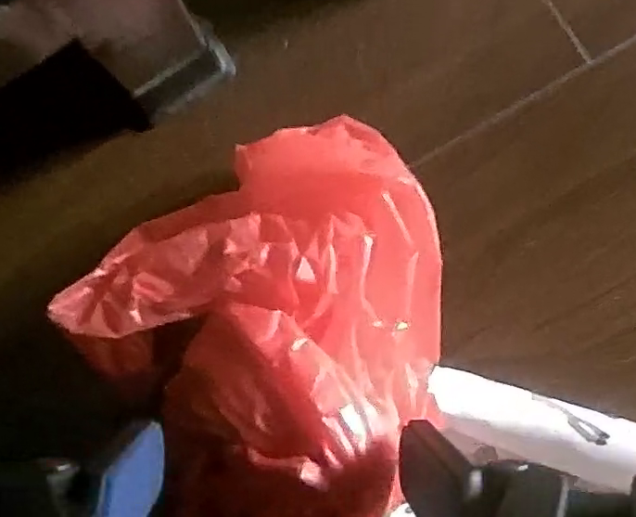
[request] Which object, the surface at (616, 362) or the surface at (269, 433), has more distance to the camera? Answer in a sentence.
[reply] That would be the surface at (616, 362).
[request] What's the distance from my viewpoint to the surface at (249, 412)? Tell me briefly.
[reply] Roughly 16.1 cm from the viewpoint.
[request] Estimate the distance between the camera and the surface at (273, 333). Answer in a sentence.
[reply] It's about 16.5 cm away.
[request] When you look at this picture and think about how far things are from the camera, which would you say is nearer, the surface at (202, 369) or the surface at (546, 68)? Answer in a sentence.
[reply] The surface at (202, 369) is closest.
[request] How far does the surface at (567, 298) lie from the point of view of this shot? Tell me briefly.
[reply] Estimated at 23.6 cm.
[request] Now find how far the surface at (546, 68) is from the surface at (202, 369). Answer in a sentence.
[reply] It's about 16.8 cm.
